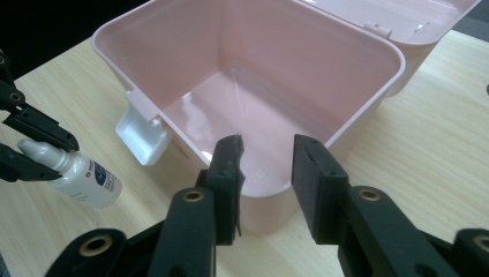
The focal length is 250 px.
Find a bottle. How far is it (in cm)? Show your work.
Position in the image: (81, 173)
Edge pixels: (18, 144), (117, 197)
Span in the image = sqrt((117 - 18)^2 + (197 - 144)^2) = 112 px
True span ≈ 8.0 cm
Depth = focal length * true span / span in the image = 250 * 8.0 / 112 = 17.9 cm
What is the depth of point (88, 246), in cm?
5.6
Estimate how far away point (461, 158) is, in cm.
25.4
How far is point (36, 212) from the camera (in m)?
0.269
